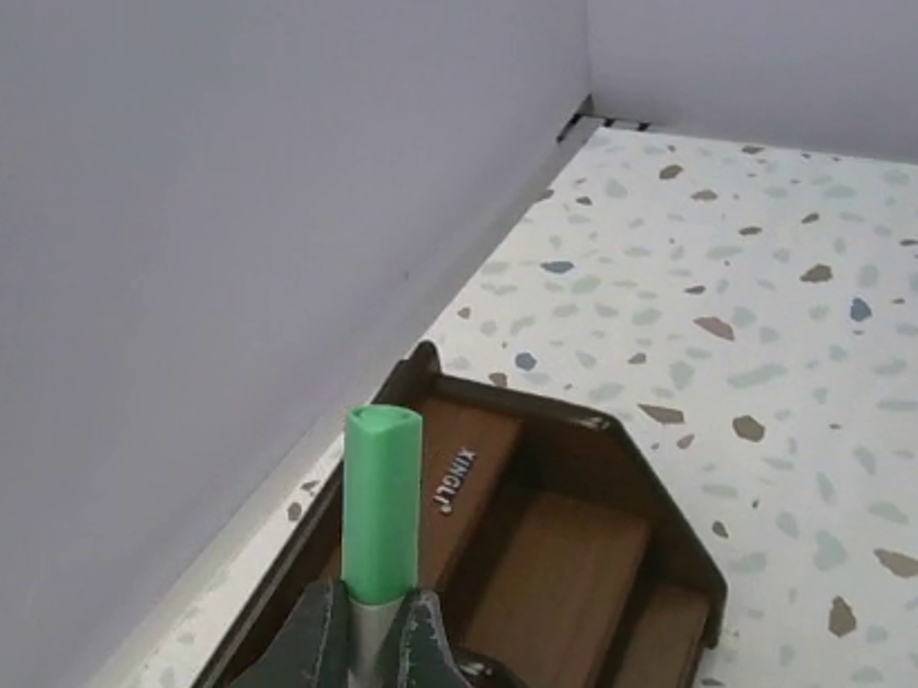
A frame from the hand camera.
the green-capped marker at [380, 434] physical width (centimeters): 1.1
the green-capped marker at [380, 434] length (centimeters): 3.1
